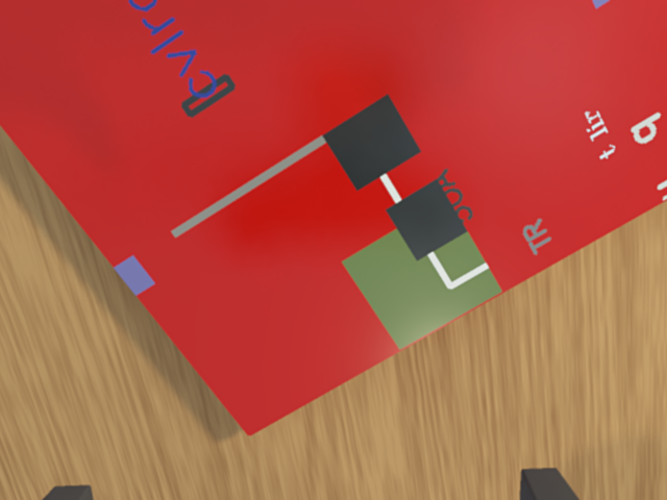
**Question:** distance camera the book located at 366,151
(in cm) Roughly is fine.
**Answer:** 15 cm

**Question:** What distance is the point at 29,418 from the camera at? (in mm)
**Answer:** 184 mm

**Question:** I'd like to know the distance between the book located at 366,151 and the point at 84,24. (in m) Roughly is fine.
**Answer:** 0.08 m

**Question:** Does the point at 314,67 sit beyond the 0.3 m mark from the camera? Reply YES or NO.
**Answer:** NO

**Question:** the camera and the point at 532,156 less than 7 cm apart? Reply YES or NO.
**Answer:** NO

